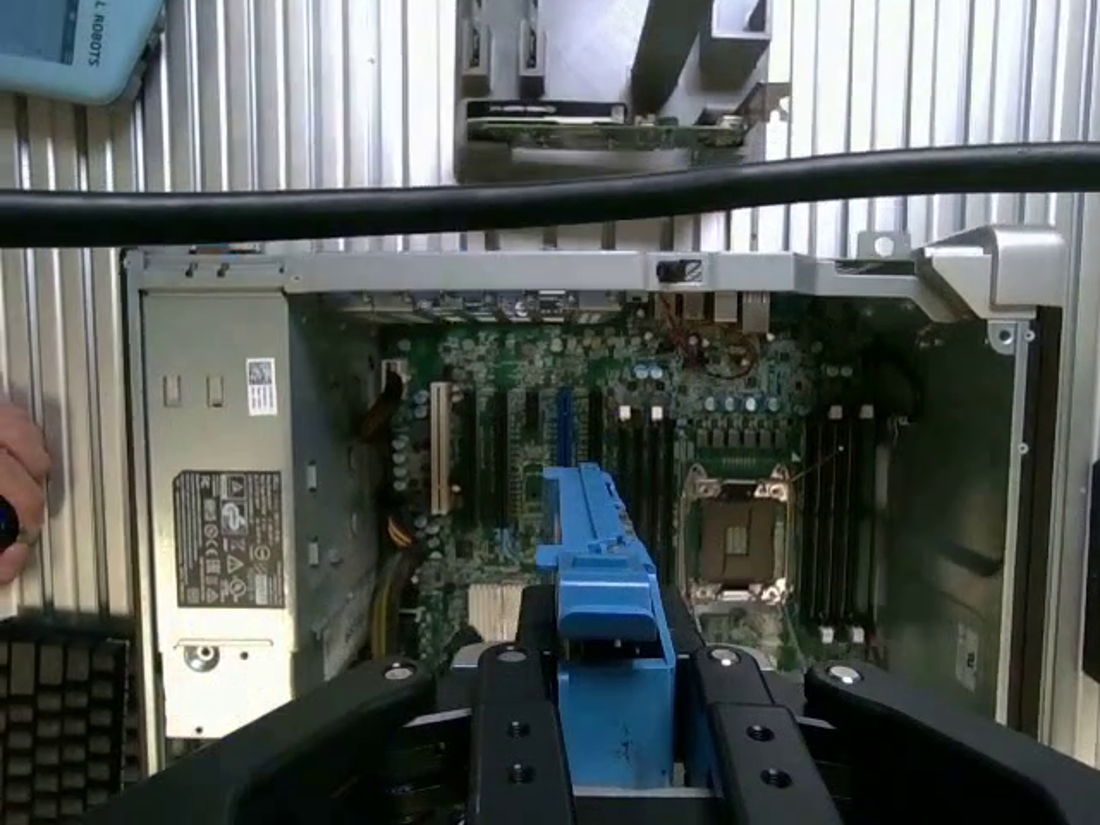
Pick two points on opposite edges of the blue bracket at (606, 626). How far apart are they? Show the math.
True span: about 1.9 cm
Endpoints: (560, 634), (663, 618)
Span in pixels = sqrt((663 - 560)^2 + (634 - 618)^2) = 104 px
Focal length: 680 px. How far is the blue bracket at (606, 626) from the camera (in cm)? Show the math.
Distance = focal length * true span / span in pixels = 680 * 1.9 / 104 = 12.4 cm
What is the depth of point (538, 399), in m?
0.447
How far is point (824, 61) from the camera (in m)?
0.450
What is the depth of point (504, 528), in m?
0.448
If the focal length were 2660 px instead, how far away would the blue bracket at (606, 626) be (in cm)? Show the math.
Distance = focal length * true span / span in pixels = 2660 * 1.9 / 104 = 48.6 cm
